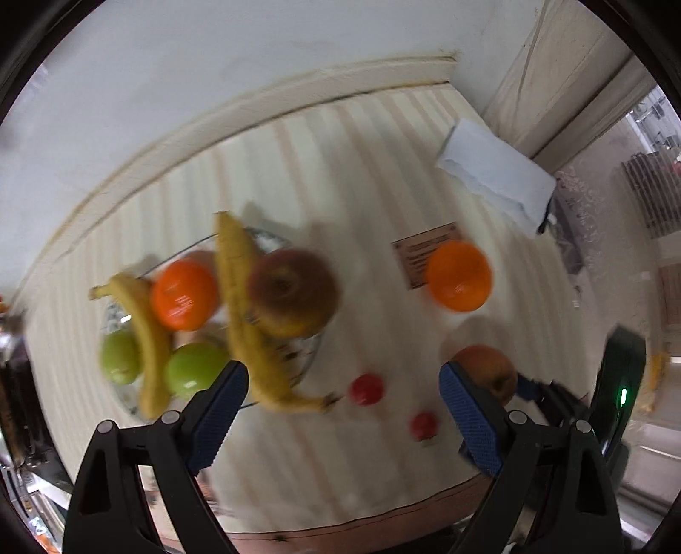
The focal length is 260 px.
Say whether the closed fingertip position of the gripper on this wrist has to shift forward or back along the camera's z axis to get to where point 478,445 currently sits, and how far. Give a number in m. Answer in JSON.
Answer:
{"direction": "back", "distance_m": 0.064}

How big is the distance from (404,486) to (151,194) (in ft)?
1.518

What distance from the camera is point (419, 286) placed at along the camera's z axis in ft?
0.785

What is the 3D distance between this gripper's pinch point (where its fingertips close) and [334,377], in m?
0.110

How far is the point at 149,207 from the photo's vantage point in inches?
10.13

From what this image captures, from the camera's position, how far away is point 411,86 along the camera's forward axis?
0.897 feet

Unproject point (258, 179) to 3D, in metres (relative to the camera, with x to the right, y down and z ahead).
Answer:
(-0.092, -0.120, 0.257)

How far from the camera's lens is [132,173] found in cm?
23.1

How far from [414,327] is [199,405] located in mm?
198

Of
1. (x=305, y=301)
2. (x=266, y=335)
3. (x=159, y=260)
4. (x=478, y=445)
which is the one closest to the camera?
(x=478, y=445)

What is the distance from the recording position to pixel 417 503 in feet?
0.684

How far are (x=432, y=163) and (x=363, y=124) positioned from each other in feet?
0.307

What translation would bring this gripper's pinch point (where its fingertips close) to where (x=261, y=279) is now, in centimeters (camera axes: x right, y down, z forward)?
(-5.1, -4.1, 2.8)

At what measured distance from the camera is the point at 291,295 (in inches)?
6.14

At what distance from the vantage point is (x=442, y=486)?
8.30 inches

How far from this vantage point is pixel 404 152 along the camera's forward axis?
0.258 meters

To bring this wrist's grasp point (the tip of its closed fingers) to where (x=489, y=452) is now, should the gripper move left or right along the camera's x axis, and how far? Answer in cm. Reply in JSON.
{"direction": "right", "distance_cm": 4.5}

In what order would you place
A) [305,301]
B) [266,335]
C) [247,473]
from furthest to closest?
1. [247,473]
2. [266,335]
3. [305,301]

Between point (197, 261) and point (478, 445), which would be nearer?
point (478, 445)

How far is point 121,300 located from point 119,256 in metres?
0.111

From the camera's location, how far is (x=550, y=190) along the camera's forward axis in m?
0.225

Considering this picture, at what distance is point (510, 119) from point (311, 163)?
0.282 m

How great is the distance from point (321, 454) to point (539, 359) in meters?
0.259

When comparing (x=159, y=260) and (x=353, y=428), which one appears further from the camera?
(x=159, y=260)

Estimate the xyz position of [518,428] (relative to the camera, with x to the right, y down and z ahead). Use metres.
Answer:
(0.055, 0.043, 0.060)

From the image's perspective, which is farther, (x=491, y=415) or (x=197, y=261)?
(x=197, y=261)

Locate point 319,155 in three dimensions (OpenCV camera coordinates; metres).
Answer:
(-0.025, -0.147, 0.259)
